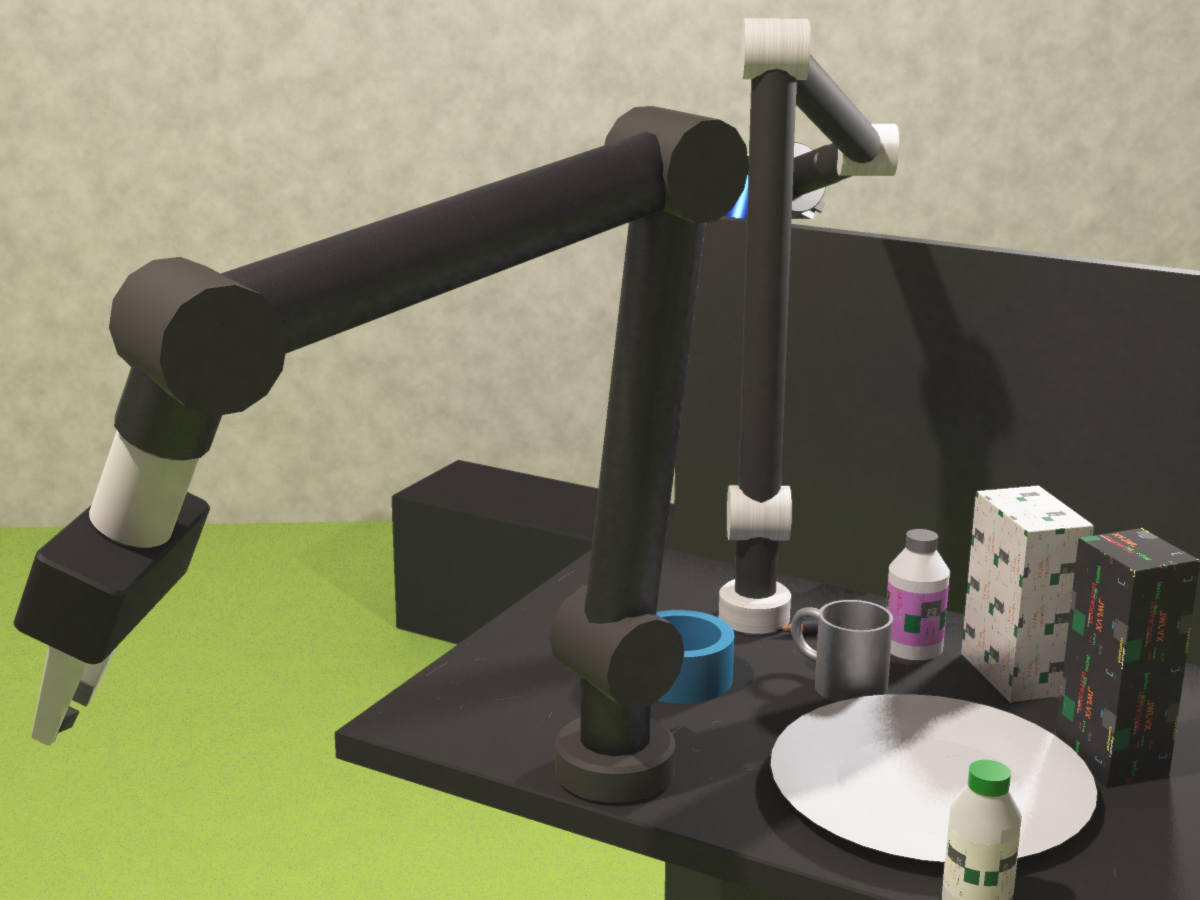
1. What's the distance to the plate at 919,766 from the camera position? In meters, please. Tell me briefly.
It's 1.41 metres away.
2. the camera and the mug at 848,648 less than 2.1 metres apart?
Yes.
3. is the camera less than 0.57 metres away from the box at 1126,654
No.
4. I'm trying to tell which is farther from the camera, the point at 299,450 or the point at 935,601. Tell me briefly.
The point at 299,450 is further.
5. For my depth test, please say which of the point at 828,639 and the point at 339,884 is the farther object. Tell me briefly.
I'd go with the point at 339,884.
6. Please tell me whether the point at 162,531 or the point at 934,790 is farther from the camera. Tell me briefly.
The point at 934,790, it's more distant.
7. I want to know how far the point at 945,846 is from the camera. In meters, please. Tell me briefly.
Approximately 1.28 metres.
